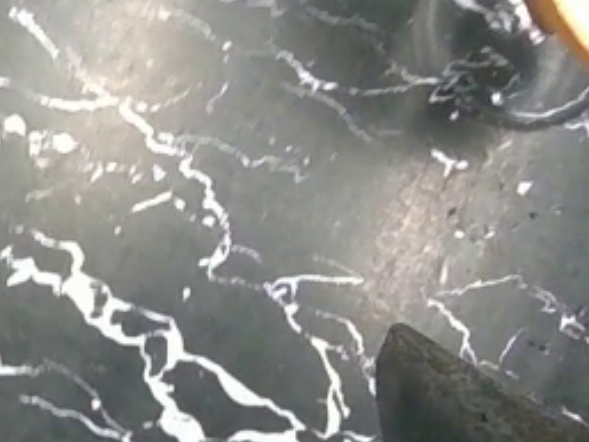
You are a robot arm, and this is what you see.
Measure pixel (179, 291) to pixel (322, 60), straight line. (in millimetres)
Approximately 115 millimetres.
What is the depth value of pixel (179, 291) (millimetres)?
Approximately 380 millimetres.
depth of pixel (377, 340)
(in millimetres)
Approximately 392 millimetres.
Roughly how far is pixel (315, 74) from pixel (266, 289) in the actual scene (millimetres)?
Approximately 94 millimetres.
